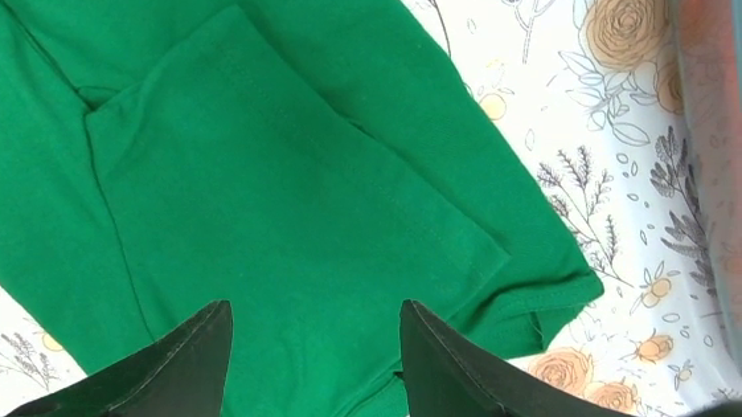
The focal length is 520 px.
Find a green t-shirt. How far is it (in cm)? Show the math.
Location: (158, 119)
Edge pixels: (14, 295), (397, 0)
Span in pixels = sqrt((397 - 14)^2 + (295 - 0)^2) = 483 px
Actual span ≈ 21.7 cm
Distance = focal length * actual span / span in pixels = 520 * 21.7 / 483 = 23.4 cm
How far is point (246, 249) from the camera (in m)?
0.242
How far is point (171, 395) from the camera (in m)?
0.090
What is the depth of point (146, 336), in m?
0.259
